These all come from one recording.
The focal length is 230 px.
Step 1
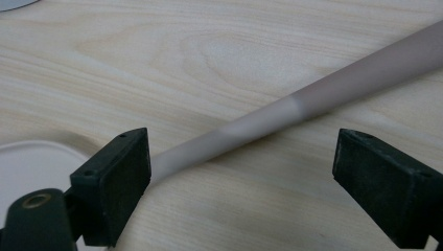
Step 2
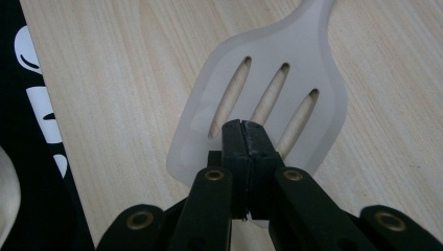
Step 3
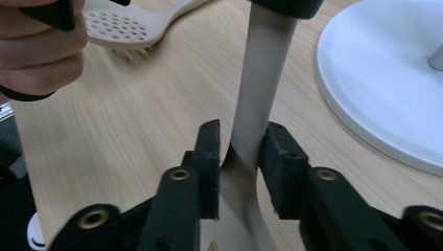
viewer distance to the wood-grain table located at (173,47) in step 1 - 14.3 centimeters
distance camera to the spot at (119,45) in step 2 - 13.1 centimeters
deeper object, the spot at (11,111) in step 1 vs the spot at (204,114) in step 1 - the spot at (11,111) in step 1
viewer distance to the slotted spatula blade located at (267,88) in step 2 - 12.3 centimeters
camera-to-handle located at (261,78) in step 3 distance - 7.9 centimeters
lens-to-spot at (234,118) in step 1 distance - 13.1 centimeters
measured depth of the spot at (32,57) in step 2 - 13.6 centimeters
